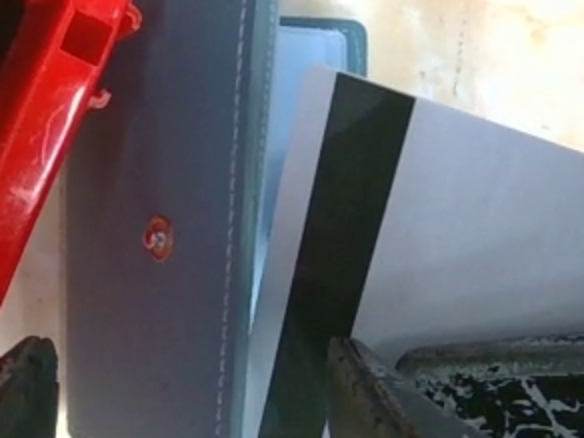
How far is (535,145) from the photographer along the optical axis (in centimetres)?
12.6

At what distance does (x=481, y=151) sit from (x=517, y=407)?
0.038m

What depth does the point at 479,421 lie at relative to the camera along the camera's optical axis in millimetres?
134

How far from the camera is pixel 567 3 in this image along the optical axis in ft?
0.907

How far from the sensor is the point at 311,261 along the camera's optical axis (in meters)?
0.147

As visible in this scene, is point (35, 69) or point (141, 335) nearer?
point (35, 69)

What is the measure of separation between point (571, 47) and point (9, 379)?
219mm

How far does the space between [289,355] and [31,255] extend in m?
0.088

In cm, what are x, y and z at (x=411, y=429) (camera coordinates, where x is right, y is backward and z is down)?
(1.4, -10.3, 2.5)

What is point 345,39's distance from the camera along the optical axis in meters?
0.230

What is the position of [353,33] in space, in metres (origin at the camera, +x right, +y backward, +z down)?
(0.015, -0.236, -0.050)

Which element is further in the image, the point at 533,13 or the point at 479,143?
the point at 533,13

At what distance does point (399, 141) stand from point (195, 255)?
49mm

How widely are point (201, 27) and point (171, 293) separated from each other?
51 millimetres

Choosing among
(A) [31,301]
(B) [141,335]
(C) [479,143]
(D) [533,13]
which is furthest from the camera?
(D) [533,13]

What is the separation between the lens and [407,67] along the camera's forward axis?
254mm

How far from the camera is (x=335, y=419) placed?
0.142 metres

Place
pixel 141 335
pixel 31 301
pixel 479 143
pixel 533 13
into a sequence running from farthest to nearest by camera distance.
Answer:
pixel 533 13
pixel 31 301
pixel 141 335
pixel 479 143

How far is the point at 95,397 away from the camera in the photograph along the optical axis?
0.620 ft

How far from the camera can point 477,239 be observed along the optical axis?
132mm

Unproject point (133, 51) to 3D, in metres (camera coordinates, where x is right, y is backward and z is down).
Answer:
(-0.032, -0.171, -0.033)
